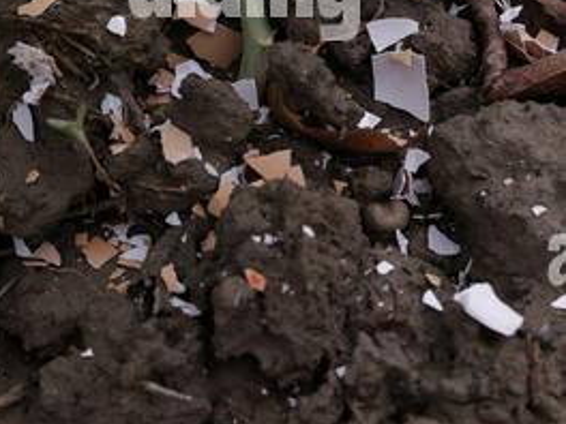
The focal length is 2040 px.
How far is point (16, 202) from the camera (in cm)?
50.9
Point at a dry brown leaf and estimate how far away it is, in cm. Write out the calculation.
Position in the image: (335, 138)
Edge pixels: (269, 106), (399, 150)
Apparent size = sqrt((399 - 269)^2 + (150 - 106)^2) = 137 px
True size ≈ 3.6 cm
Distance = focal length * true size / apparent size = 2040 * 3.6 / 137 = 53.6 cm
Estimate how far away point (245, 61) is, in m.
0.54
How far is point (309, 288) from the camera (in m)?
0.49
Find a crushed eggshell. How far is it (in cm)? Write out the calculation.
Position in the image: (489, 309)
Edge pixels: (457, 292), (519, 328)
Apparent size = sqrt((519 - 457)^2 + (328 - 292)^2) = 72 px
True size ≈ 1.7 cm
Distance = focal length * true size / apparent size = 2040 * 1.7 / 72 = 48.2 cm
